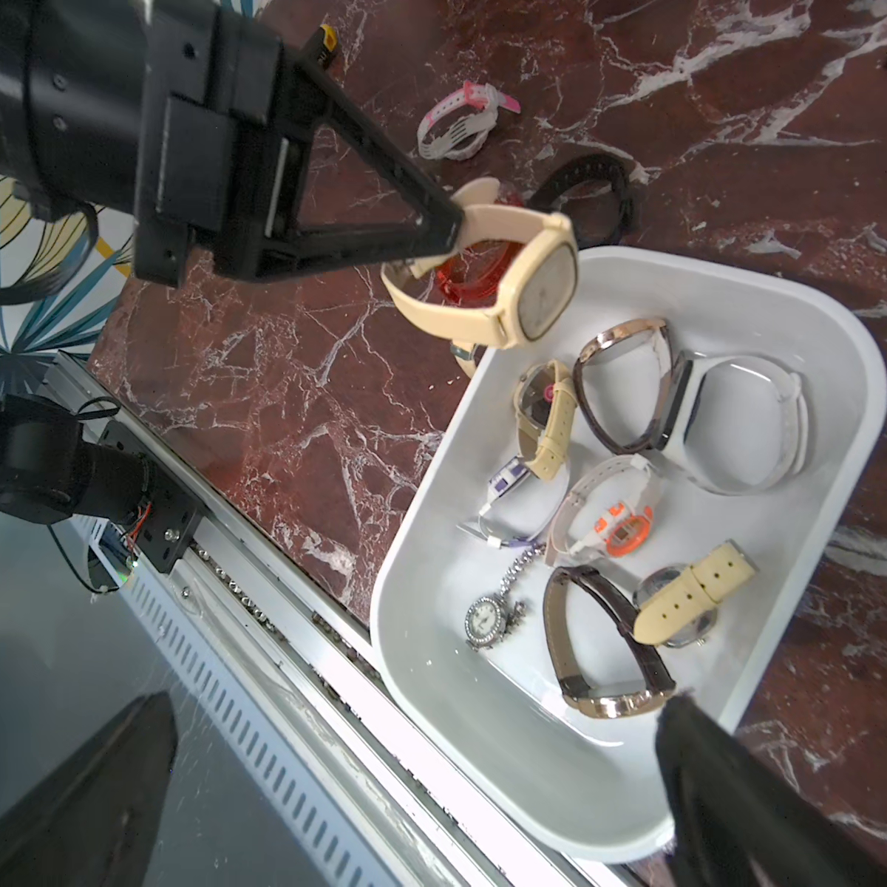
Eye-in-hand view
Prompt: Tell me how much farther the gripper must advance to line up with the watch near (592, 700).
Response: 4 inches

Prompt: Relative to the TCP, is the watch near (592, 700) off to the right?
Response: yes

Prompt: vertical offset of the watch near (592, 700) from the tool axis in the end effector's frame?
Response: 5 inches down

